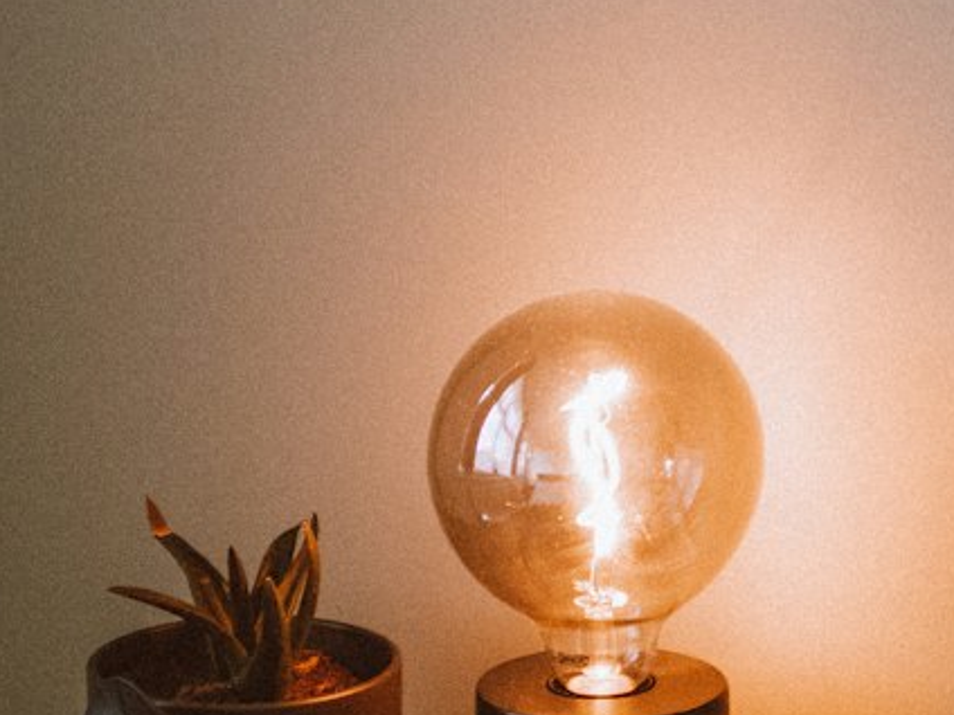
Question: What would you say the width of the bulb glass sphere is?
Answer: 0.12 m

